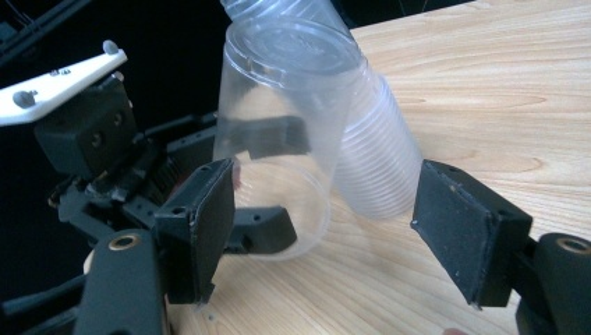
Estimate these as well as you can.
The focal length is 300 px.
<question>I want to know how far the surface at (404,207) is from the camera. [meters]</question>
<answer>0.225 m.</answer>
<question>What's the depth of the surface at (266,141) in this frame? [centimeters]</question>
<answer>12.3 cm.</answer>
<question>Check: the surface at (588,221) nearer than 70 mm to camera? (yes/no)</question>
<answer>No.</answer>
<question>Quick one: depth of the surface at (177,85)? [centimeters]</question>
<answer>115.8 cm.</answer>
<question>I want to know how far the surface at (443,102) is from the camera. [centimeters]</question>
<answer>29.0 cm.</answer>
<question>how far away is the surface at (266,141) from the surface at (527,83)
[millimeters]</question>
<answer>248 mm.</answer>
